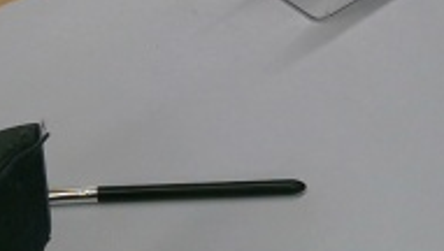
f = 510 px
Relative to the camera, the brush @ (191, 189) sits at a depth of 25.1 cm.
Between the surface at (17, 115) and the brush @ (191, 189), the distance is 11.7 cm.
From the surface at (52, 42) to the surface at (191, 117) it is 11.6 cm.
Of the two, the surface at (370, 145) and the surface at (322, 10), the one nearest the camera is the surface at (370, 145).
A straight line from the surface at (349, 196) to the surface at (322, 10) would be 13.9 cm long.
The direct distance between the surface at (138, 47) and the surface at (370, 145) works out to 15.7 cm.
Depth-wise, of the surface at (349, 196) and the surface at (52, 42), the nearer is the surface at (349, 196).
